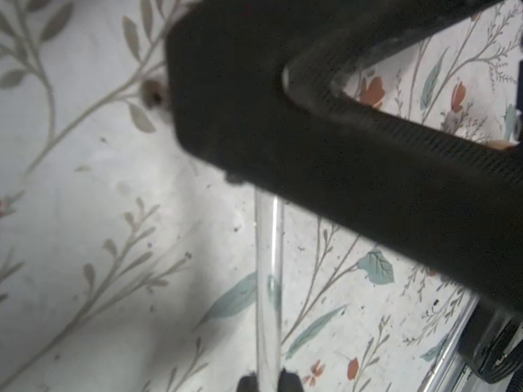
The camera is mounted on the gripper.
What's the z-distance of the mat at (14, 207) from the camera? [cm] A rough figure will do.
Maybe 7 cm.
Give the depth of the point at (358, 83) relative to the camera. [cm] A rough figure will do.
It's about 11 cm away.
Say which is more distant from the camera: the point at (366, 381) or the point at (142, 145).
The point at (366, 381) is further away.
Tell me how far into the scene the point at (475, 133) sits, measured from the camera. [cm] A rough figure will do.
I'd say 17 cm.
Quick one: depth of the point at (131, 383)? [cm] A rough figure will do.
Its depth is about 9 cm.
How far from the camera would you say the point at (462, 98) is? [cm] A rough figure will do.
Its depth is about 15 cm.
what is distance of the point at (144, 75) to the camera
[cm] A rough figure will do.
8 cm, roughly.
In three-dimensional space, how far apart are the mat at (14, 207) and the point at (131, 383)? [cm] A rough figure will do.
They're about 5 cm apart.
